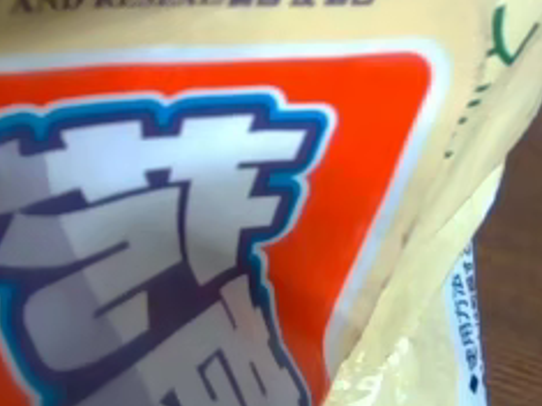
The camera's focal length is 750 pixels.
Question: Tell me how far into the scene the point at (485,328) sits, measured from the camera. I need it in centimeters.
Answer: ~27 centimetres

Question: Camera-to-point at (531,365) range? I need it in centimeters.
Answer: ~28 centimetres

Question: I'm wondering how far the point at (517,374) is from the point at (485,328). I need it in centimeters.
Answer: ~2 centimetres

